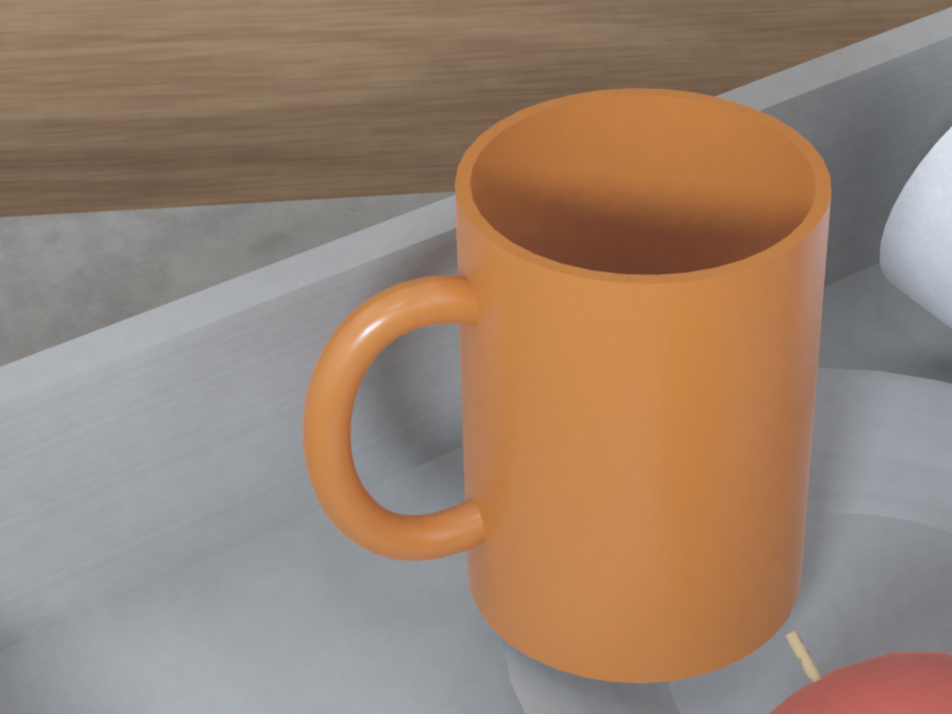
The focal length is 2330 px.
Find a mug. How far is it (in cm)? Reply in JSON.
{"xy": [614, 381], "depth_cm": 45.4}
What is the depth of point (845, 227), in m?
0.639
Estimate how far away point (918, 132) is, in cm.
63.4
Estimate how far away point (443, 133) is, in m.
0.915
